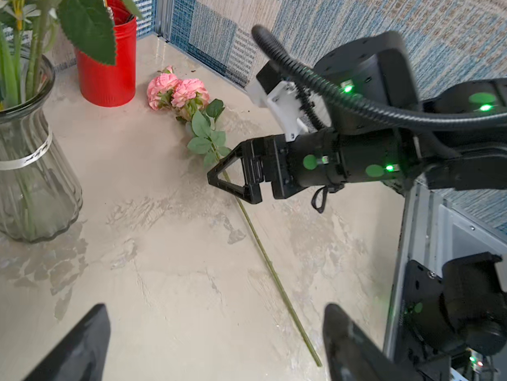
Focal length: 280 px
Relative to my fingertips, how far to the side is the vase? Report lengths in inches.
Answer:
7.7 in to the left
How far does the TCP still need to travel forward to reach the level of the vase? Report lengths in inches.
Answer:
7.3 in
